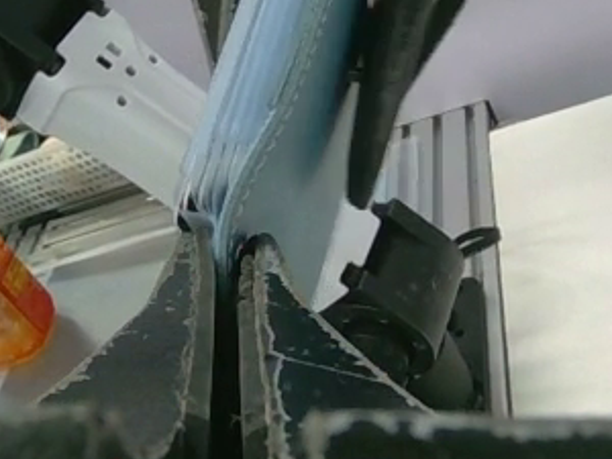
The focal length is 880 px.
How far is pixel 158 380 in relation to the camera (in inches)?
3.36

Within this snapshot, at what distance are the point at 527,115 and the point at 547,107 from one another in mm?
19

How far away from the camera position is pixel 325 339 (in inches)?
3.90

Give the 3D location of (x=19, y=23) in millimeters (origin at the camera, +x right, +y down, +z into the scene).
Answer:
(-140, -100, 414)

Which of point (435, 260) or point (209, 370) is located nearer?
point (209, 370)

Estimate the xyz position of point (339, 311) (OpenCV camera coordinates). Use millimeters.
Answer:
(17, 42, 475)

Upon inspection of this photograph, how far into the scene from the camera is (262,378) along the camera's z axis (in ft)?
0.28

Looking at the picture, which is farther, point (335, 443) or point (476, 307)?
point (476, 307)

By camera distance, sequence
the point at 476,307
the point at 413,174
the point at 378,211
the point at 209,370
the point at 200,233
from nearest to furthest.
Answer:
the point at 209,370 < the point at 200,233 < the point at 378,211 < the point at 476,307 < the point at 413,174

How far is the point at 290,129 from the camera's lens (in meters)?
0.15

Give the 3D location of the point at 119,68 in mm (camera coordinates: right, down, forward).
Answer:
(-95, -82, 439)

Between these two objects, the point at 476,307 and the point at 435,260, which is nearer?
the point at 435,260

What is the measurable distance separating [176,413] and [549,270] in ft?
1.88

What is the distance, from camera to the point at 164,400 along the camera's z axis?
3.13 inches

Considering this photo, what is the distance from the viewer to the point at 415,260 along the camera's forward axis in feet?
1.61

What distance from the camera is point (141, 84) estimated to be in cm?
44.5

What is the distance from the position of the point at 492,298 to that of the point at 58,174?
51.9cm

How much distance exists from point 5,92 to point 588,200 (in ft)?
1.38

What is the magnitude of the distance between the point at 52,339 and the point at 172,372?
78.2 cm

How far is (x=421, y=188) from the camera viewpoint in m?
0.75

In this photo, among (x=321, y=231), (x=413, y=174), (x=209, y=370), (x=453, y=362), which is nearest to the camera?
(x=209, y=370)

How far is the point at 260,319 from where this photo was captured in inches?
4.06

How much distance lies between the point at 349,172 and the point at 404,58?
26 millimetres
